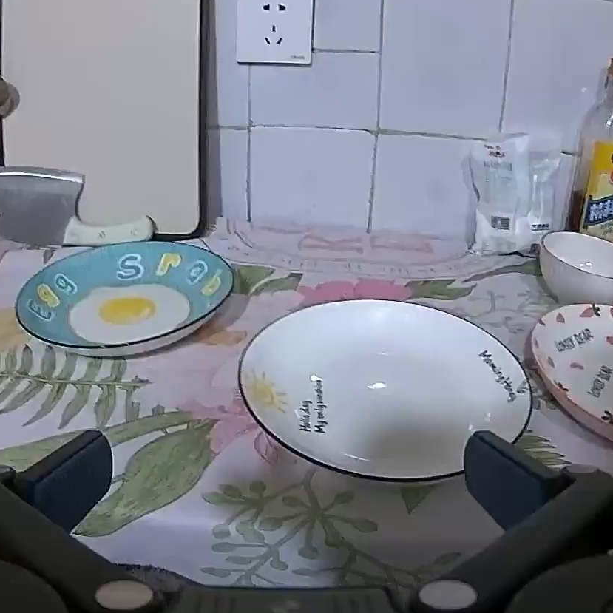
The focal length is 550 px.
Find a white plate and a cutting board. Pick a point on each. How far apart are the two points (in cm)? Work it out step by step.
White plate: at (372, 389), depth ≈ 39.5 cm
Cutting board: at (105, 25), depth ≈ 56.0 cm
Difference across the image ≈ 47.1 cm
Depth difference = 56.0 - 39.5 = 16.5 cm
Distance = √(difference across the image² + depth difference²) = √(47.1² + 16.5²) = 49.9 cm
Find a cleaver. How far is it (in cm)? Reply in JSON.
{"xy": [31, 205], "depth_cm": 63.6}
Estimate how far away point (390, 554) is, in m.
0.280
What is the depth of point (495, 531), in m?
0.285
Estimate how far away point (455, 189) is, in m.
0.647
